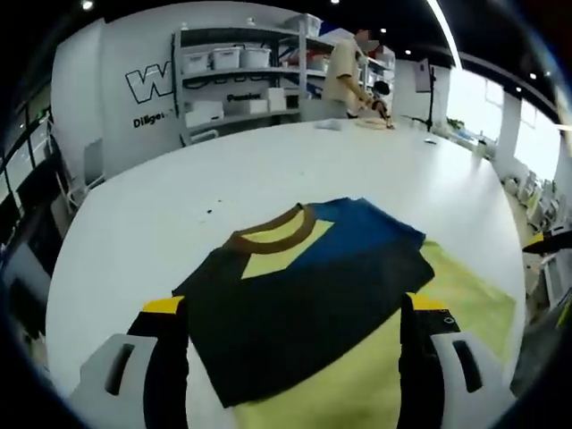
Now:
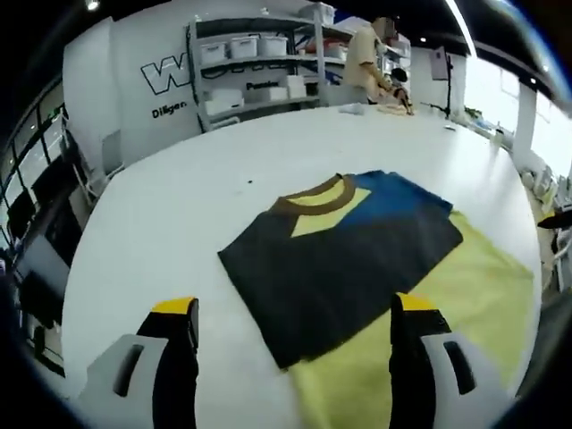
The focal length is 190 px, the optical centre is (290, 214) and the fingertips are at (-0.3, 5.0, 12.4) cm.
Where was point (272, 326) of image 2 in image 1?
[217, 368]
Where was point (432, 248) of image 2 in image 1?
[398, 287]
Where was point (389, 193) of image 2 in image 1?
[353, 224]
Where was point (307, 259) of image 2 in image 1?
[258, 303]
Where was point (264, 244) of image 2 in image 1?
[213, 286]
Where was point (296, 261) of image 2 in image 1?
[244, 305]
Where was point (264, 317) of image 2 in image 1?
[212, 358]
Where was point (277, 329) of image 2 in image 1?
[222, 371]
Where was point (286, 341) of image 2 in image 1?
[232, 382]
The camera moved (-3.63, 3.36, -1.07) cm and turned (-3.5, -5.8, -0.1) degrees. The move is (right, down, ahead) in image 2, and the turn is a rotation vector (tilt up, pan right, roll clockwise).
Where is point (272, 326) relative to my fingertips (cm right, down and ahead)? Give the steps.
Match in image 1: (217, 368)
Lens distortion: too large to triangulate
Depth by eye ≈ 14.3 cm
Right of the camera ≈ -1.6 cm
Down from the camera ≈ 9.7 cm
From the fingertips = (right, down, depth) - fingertips = (-1.6, 9.7, 14.3) - (-0.3, 5.0, 12.4) = (-1.3, 4.7, 1.9) cm
Between the fingers? no
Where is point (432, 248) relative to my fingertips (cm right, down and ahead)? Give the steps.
Match in image 1: (398, 287)
Lens distortion: too large to triangulate
Depth by eye ≈ 18.9 cm
Right of the camera ≈ 18.0 cm
Down from the camera ≈ 4.2 cm
From the fingertips = (right, down, depth) - fingertips = (18.0, 4.2, 18.9) - (-0.3, 5.0, 12.4) = (18.3, -0.8, 6.5) cm
Between the fingers? no
